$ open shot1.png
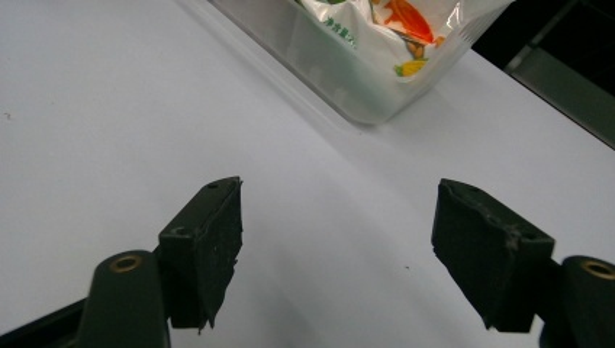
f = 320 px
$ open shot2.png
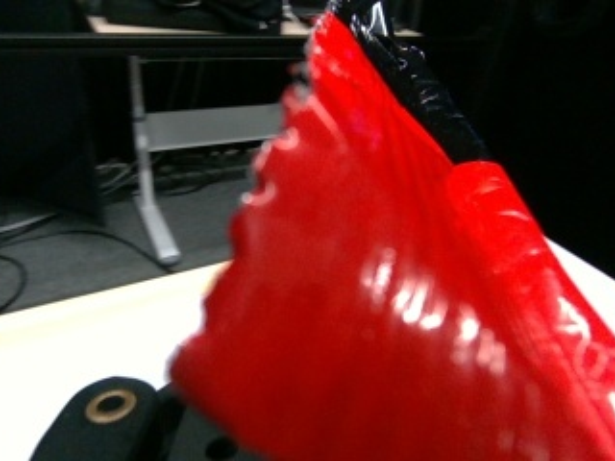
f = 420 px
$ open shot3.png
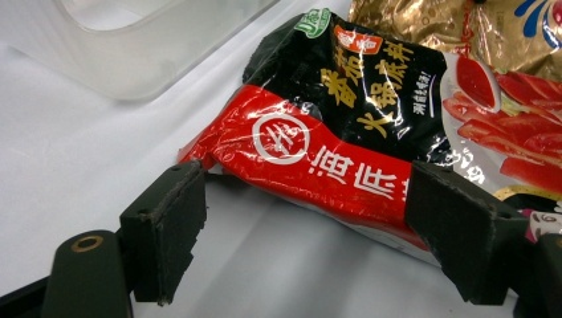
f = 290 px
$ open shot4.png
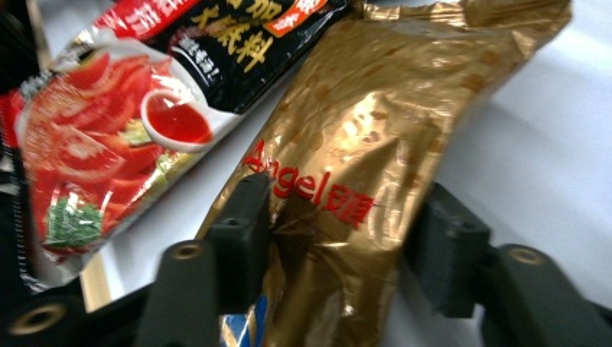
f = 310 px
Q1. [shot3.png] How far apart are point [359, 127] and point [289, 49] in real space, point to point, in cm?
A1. 6.0 cm.

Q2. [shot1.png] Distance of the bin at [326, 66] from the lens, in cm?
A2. 21.3 cm.

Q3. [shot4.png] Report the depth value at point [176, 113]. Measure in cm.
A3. 14.1 cm.

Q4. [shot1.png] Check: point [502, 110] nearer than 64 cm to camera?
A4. Yes.

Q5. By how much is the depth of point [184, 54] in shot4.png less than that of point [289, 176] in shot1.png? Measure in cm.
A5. 3.0 cm.

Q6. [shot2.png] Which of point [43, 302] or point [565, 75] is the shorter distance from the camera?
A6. Point [565, 75].

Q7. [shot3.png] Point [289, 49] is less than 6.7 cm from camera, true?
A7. No.

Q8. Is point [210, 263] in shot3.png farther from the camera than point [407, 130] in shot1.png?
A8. No.

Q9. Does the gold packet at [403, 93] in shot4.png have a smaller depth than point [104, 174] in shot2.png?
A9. Yes.

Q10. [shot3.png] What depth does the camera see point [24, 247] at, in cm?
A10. 12.3 cm.

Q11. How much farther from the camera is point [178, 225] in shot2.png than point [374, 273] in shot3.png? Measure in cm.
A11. 149.6 cm.

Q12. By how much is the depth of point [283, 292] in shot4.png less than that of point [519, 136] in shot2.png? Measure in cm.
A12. 112.0 cm.

